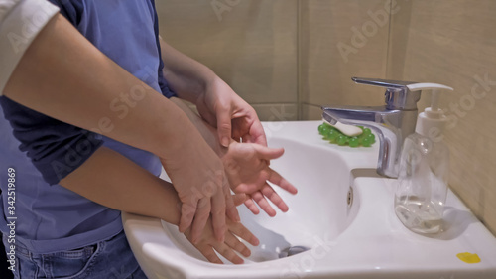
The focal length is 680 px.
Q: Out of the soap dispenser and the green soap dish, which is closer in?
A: The soap dispenser.
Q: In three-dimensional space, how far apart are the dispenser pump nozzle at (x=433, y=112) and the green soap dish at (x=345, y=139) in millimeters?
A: 275mm.
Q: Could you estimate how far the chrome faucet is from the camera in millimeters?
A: 884mm.
